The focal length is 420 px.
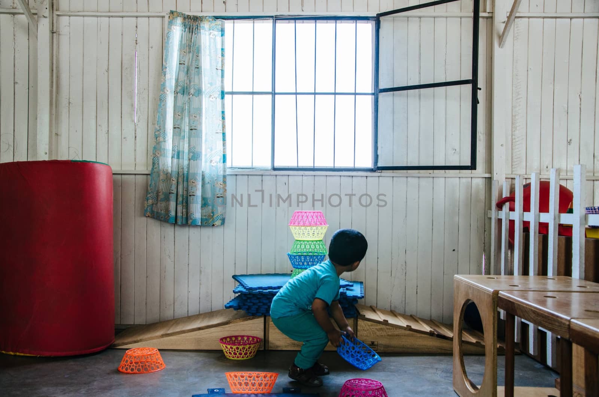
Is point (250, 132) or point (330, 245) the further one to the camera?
point (250, 132)

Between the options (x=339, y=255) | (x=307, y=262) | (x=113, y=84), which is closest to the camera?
(x=339, y=255)

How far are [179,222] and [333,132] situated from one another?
1608mm

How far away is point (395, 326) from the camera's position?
10.8 feet

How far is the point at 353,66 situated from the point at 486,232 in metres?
1.95

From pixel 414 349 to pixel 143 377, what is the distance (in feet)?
6.50

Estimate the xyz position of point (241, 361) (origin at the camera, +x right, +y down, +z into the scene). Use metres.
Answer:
(-0.42, 1.17, 3.06)

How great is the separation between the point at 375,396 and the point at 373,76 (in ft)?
9.18

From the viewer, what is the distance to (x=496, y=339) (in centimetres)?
172

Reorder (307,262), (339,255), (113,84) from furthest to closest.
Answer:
1. (113,84)
2. (307,262)
3. (339,255)

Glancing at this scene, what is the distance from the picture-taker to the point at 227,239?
3891 mm

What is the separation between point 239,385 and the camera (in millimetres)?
2361

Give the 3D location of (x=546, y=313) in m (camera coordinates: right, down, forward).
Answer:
(0.76, 0.35, 1.31)

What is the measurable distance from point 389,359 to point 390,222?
1242mm

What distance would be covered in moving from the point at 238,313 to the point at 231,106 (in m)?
1.87

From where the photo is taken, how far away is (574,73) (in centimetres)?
392

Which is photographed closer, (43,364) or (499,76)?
(43,364)

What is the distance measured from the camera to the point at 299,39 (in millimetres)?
3947

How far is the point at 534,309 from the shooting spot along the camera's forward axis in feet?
4.54

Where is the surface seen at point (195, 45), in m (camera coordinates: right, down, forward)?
(-0.93, -1.36, 3.78)

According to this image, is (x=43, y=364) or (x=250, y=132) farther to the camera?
(x=250, y=132)

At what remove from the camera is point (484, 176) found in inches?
152

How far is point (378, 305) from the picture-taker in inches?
152
